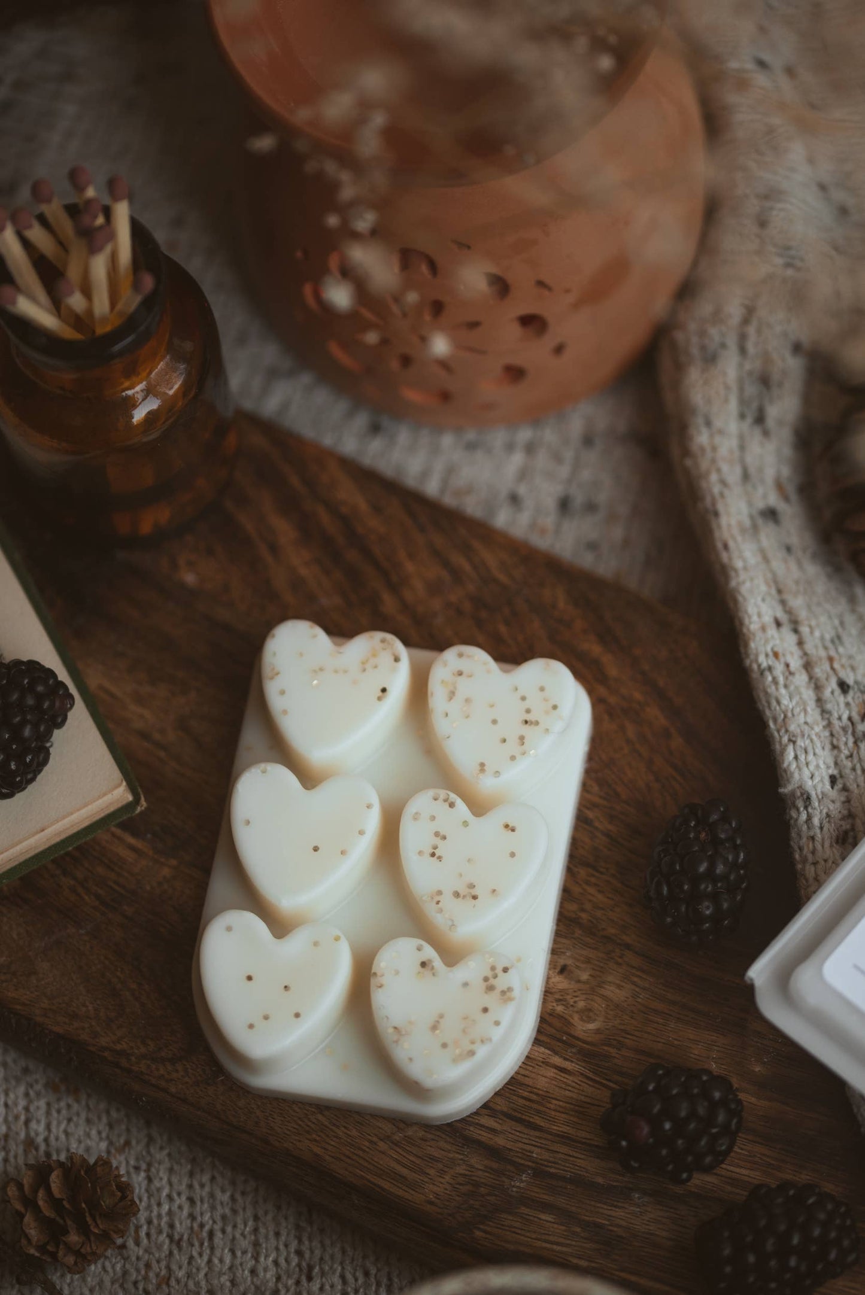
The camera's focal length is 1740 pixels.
would the wax melt clamshell at <387, 873> be more than 0.09 metres across
Format: JSON

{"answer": false}

Determine the physical width of the white heart-shaped wax melt at <472, 866>. Measure in m. Format: JSON

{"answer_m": 0.030}

width of the ripe dark blackberry at <698, 873>? Measure in m. Format: JSON

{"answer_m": 0.020}

What is the longest dimension of the ripe dark blackberry at <698, 873>? Measure in m. Format: JSON

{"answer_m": 0.029}

